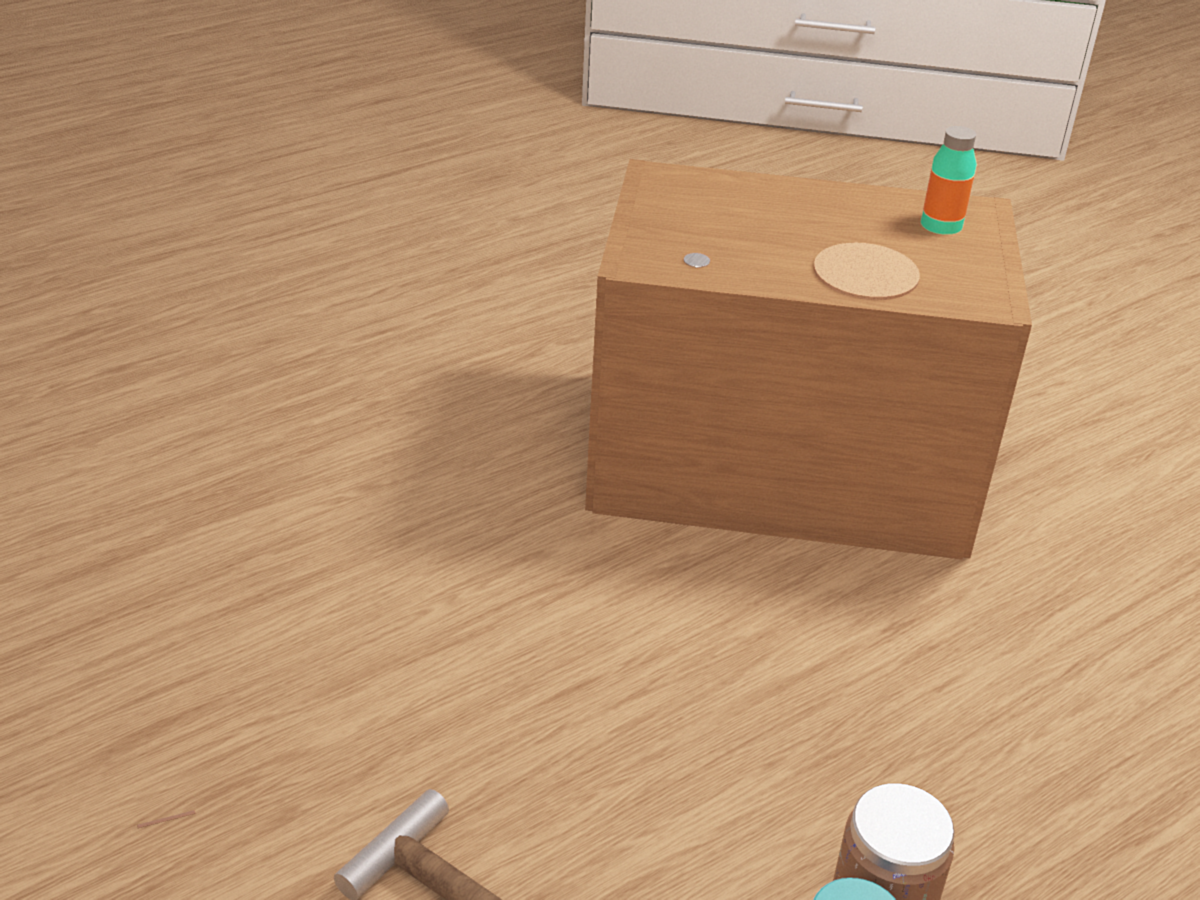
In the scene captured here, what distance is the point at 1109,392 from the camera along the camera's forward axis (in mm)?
1828

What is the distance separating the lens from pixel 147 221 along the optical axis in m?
2.051

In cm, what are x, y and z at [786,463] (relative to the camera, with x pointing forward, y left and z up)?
(152.3, -19.1, -1.4)

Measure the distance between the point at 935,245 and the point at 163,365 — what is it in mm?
910

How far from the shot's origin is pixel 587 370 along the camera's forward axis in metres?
1.813

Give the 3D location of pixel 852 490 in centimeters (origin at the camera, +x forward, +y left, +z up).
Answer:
(153.2, -26.0, -4.2)

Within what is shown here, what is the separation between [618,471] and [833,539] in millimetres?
239

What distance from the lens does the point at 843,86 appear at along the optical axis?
231.0 cm

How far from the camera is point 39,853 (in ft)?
4.007

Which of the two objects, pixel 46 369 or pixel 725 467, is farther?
pixel 46 369

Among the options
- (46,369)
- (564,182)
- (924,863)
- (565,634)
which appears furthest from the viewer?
(564,182)

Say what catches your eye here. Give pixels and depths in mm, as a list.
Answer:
- hammer (410,856): 1208 mm
- coin (696,260): 1454 mm

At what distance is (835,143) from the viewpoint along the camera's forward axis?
2.346 meters

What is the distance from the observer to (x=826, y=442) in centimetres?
150.0

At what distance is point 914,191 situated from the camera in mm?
1596

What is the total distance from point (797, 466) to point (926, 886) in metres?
0.517

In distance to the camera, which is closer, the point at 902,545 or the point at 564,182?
the point at 902,545

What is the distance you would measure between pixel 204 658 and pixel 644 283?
1.793 feet
